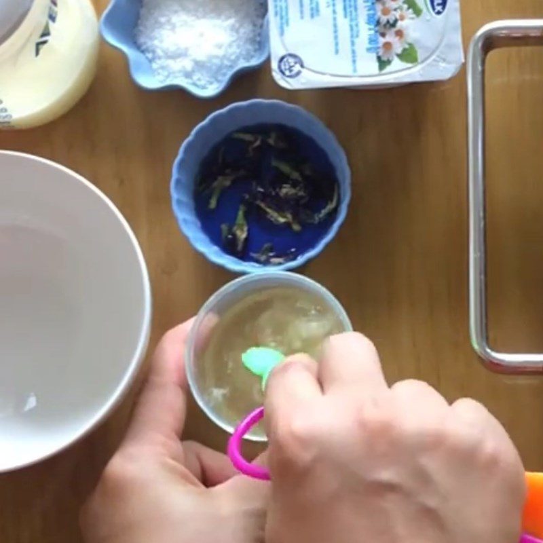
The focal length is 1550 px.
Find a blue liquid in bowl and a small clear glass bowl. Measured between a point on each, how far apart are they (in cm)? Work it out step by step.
Blue liquid in bowl: at (253, 216), depth ≈ 60.9 cm
Small clear glass bowl: at (222, 309), depth ≈ 59.1 cm
Difference across the image ≈ 3.8 cm
Depth difference = 60.9 − 59.1 = 1.8 cm
Distance = √(difference across the image² + depth difference²) = √(3.8² + 1.8²) = 4.2 cm
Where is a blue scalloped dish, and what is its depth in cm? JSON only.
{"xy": [216, 135], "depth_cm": 60.0}
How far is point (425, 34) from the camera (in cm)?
56.7
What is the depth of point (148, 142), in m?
0.607
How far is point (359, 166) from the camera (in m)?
0.602
